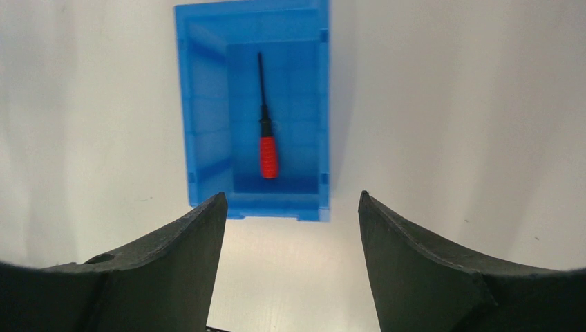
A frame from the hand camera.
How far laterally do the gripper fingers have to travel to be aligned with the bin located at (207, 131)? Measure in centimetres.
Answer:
10cm to the left, roughly.
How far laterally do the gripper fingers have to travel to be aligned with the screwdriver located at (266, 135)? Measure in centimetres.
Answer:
4cm to the left, roughly.
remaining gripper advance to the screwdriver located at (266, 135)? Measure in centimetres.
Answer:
Roughly 20cm ahead of the tips.
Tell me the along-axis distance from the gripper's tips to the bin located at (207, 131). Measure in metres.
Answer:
The bin located at (207, 131) is 0.17m ahead.
